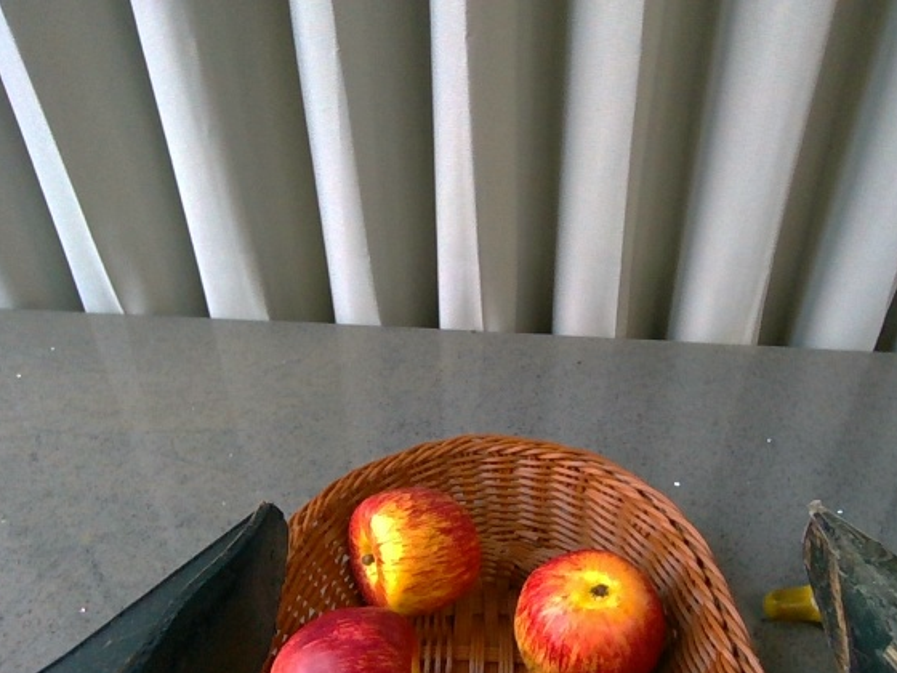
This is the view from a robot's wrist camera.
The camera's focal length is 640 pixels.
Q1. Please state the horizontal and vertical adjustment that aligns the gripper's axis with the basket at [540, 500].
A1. Right by 2.9 centimeters, then down by 18.7 centimeters

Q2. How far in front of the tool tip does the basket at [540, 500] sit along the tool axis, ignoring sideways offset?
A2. About 23.4 centimeters

